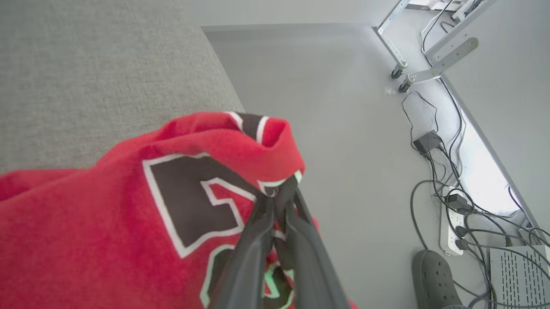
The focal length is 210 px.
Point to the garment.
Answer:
[107, 215]

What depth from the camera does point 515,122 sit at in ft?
1.97

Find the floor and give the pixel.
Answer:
[343, 107]

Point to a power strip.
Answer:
(449, 231)

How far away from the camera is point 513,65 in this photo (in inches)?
22.86

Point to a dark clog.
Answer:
(433, 274)
